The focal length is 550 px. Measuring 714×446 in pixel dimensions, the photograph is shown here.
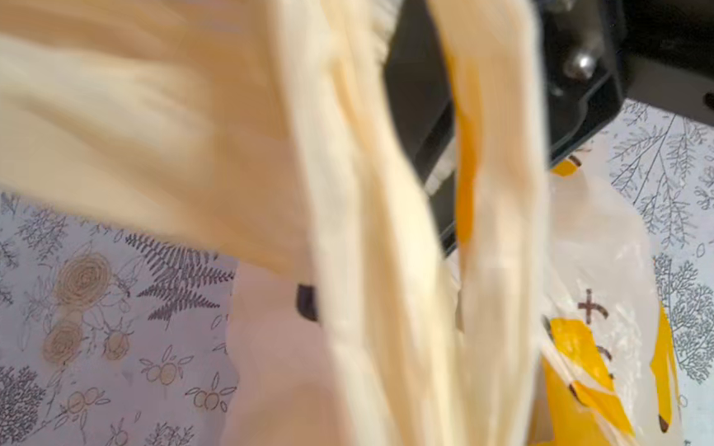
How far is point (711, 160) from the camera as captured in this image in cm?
34.1

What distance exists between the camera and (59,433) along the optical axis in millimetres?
391

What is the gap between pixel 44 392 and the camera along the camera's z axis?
406mm

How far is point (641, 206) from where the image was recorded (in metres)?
0.342

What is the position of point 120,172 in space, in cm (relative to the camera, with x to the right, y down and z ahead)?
(-2.3, -0.5, 6.0)

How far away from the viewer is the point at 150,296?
415 mm

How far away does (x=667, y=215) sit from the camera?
335 mm

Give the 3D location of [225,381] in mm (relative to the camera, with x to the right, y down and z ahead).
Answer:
(-80, 95, 374)

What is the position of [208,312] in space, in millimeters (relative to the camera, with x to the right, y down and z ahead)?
(-96, 57, 397)

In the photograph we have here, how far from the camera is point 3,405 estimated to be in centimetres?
41.0

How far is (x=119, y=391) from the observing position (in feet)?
1.283

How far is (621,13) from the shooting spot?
0.099 m
